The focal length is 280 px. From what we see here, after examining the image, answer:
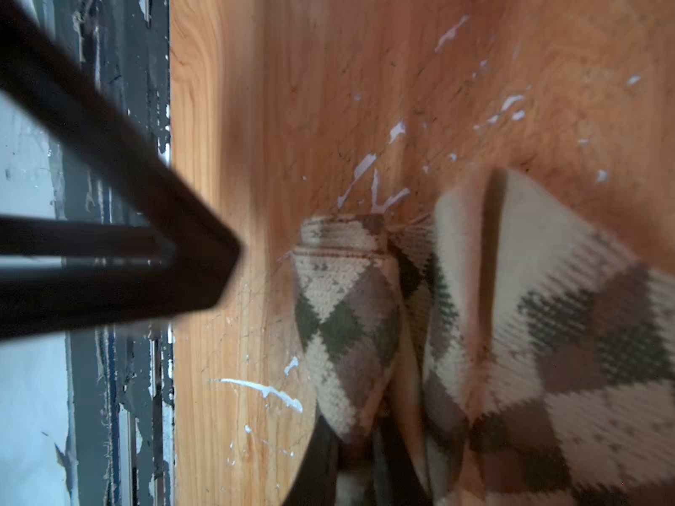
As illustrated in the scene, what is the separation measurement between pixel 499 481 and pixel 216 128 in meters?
0.168

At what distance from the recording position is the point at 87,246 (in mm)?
94

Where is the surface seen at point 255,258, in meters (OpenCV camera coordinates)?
(-0.037, 0.002, 0.134)

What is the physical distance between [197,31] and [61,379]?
0.268 metres

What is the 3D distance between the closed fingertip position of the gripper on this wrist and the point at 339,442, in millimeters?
21

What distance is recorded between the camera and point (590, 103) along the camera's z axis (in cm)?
7.2

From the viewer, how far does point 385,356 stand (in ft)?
0.248

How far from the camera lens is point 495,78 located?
8.2cm

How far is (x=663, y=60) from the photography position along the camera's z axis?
65mm

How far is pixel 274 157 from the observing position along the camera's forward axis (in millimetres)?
124

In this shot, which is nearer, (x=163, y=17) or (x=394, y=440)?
(x=394, y=440)

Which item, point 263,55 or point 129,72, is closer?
point 263,55

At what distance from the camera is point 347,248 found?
3.06 inches

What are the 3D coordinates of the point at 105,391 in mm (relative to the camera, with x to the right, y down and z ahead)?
(-162, 91, 212)

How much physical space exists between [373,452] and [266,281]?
0.081 metres

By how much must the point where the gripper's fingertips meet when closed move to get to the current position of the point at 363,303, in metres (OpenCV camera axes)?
(0.002, -0.035, -0.021)

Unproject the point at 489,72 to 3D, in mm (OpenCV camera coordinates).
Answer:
(47, -52, 83)

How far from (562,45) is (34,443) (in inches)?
17.72

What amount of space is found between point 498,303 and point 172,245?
0.072 metres

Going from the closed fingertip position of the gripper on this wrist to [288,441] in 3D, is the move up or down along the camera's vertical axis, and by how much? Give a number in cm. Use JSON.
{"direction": "down", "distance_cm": 3.3}

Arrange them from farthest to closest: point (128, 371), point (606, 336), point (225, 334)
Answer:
point (128, 371) → point (225, 334) → point (606, 336)

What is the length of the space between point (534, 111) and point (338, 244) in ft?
0.221

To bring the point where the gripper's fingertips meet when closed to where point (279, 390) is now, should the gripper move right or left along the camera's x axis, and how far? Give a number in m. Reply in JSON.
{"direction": "left", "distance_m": 0.031}

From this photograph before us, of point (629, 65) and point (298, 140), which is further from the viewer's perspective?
point (298, 140)

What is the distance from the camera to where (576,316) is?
0.060 metres

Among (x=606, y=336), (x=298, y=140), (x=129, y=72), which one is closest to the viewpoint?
(x=606, y=336)

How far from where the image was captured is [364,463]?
0.246ft
